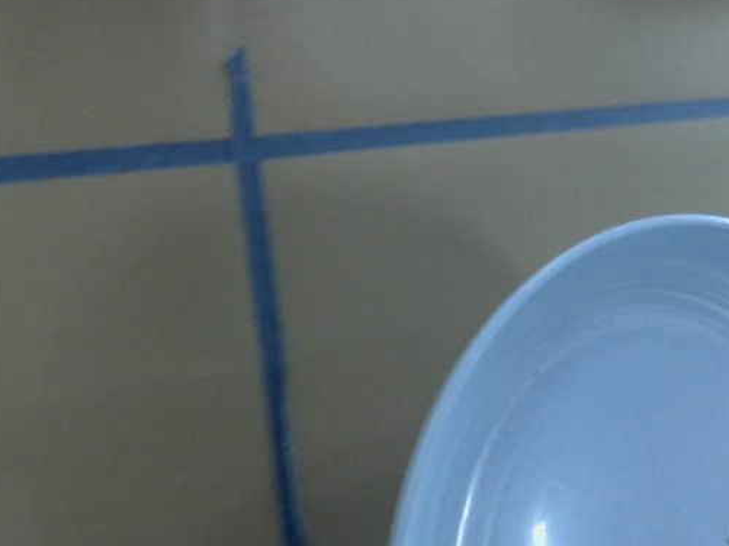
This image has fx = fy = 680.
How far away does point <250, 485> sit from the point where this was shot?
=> 244 millimeters.
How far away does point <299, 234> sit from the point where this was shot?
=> 265 millimeters.
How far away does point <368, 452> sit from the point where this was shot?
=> 260 millimeters.
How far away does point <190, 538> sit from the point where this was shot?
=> 235 millimeters.
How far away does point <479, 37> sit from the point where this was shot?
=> 307 millimeters.
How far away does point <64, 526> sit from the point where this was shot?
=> 223 millimeters.
